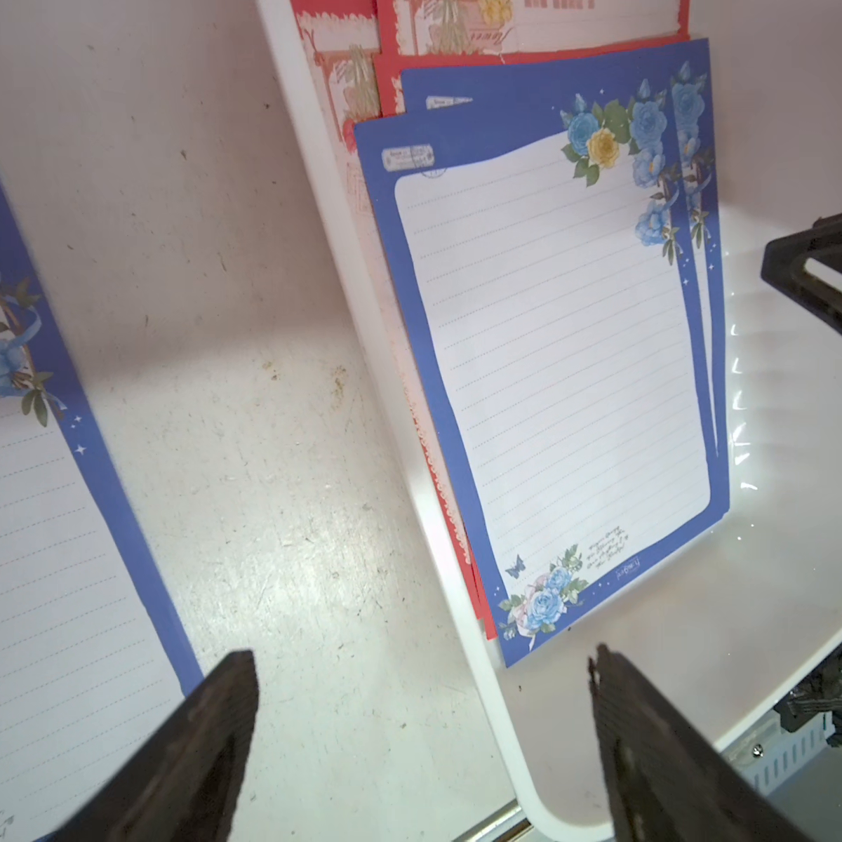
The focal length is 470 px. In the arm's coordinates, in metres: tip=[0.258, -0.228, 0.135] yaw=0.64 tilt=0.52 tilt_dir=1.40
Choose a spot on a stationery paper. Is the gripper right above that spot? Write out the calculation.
Stationery paper: at (537, 243)
Where the gripper would land: (315, 507)
Offset right in the image ~ 0.107 m
Offset up in the image ~ 0.110 m
Image right, in the arm's axes = (cos(yaw), sin(yaw)) = (cos(0.64), sin(0.64)) = (0.802, 0.597)
Image up, in the arm's axes = (-sin(yaw), cos(yaw)) = (-0.597, 0.802)
Move = offset right * image right + offset up * image up = 0.107 * (0.802, 0.597) + 0.110 * (-0.597, 0.802) = (0.020, 0.152) m
New position = tip + move = (0.258, -0.228) + (0.020, 0.152) = (0.278, -0.076) m
Length of the move = sqrt(0.020**2 + 0.152**2) = 0.153 m
Lined up (within 0.02 m)? 0.153 >= 0.02, so no
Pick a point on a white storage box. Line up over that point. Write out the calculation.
White storage box: at (737, 615)
Where the gripper would land: (315, 507)
Offset right in the image ~ 0.237 m
Offset up in the image ~ -0.082 m
Image right, in the arm's axes = (cos(yaw), sin(yaw)) = (cos(0.64), sin(0.64)) = (0.802, 0.597)
Image up, in the arm's axes = (-sin(yaw), cos(yaw)) = (-0.597, 0.802)
Move = offset right * image right + offset up * image up = 0.237 * (0.802, 0.597) + (-0.082) * (-0.597, 0.802) = (0.239, 0.076) m
New position = tip + move = (0.258, -0.228) + (0.239, 0.076) = (0.497, -0.152) m
Length of the move = sqrt(0.239**2 + 0.076**2) = 0.251 m
Lined up before the move (within 0.02 m)? 0.251 >= 0.02, so no
